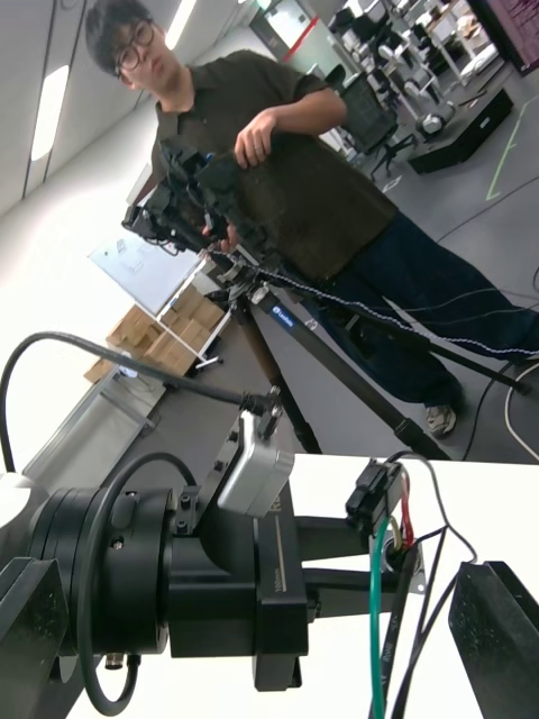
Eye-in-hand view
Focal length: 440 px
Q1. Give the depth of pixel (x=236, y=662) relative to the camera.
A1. roughly 65.7 cm

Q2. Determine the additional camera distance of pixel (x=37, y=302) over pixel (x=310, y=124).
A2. roughly 354.1 cm

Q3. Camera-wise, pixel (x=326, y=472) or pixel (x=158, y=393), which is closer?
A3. pixel (x=326, y=472)

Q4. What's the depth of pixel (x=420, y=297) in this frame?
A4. roughly 128.8 cm

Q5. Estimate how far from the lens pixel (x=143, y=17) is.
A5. roughly 117.1 cm

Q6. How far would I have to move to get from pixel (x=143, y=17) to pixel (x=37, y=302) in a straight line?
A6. roughly 401.4 cm

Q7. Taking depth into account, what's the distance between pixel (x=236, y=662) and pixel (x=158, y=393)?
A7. roughly 479.4 cm

